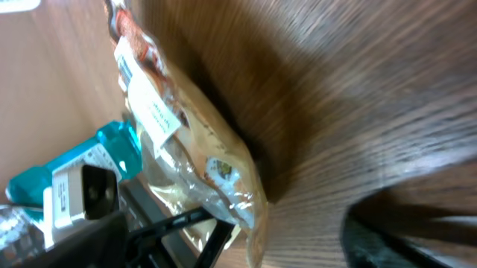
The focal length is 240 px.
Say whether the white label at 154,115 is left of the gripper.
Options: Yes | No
Yes
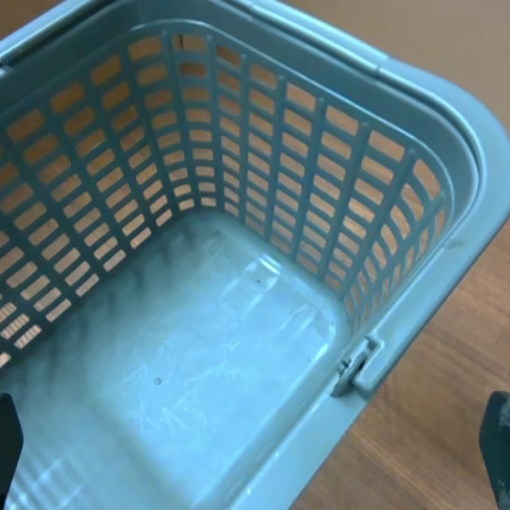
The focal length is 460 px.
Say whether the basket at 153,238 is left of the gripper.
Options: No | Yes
Yes
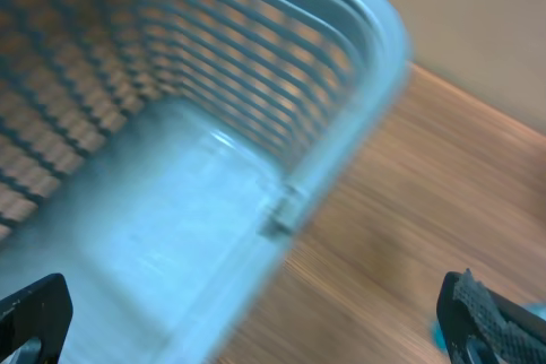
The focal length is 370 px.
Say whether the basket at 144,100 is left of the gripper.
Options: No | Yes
Yes
